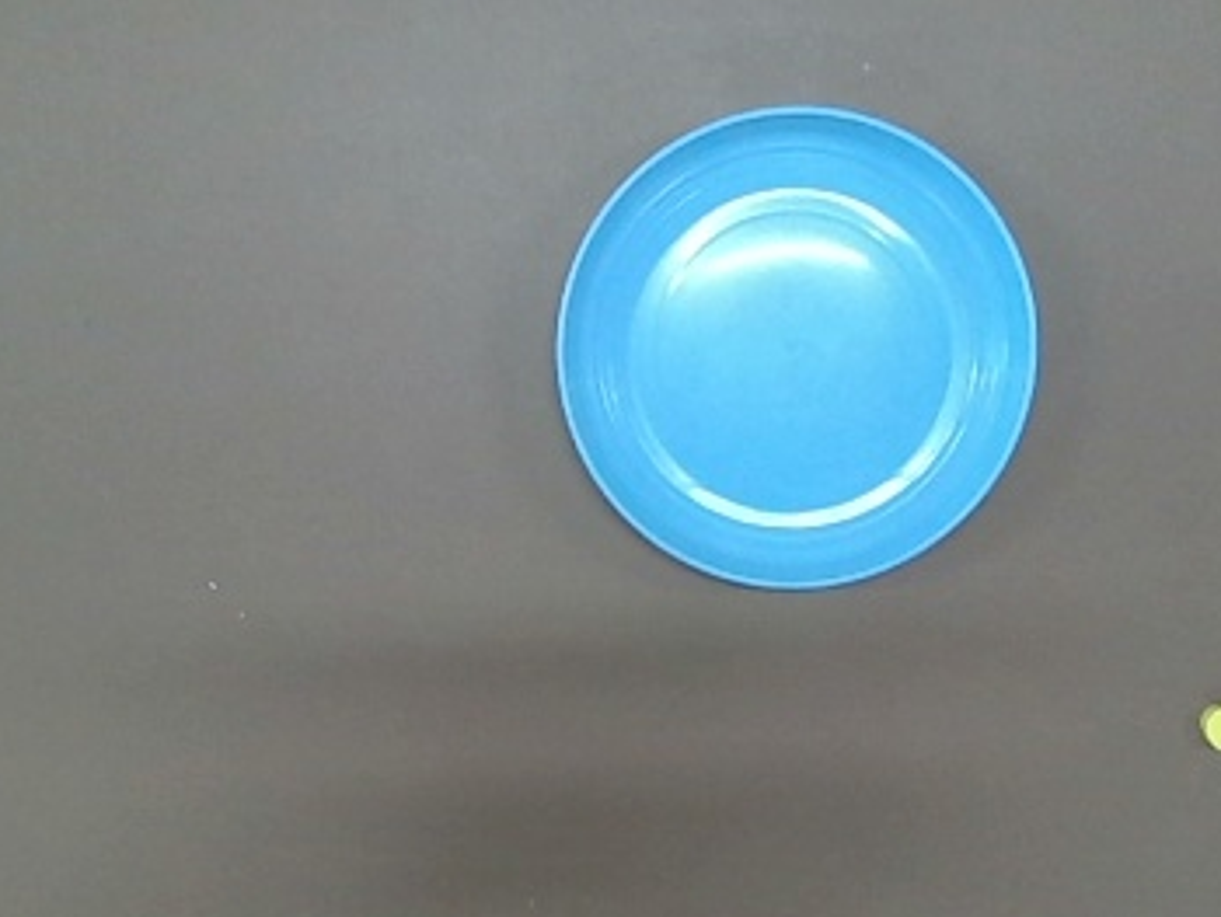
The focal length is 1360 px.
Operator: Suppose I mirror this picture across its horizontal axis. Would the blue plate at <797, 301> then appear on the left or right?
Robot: Right.
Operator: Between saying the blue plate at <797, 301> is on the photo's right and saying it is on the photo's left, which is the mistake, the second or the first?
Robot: The second.
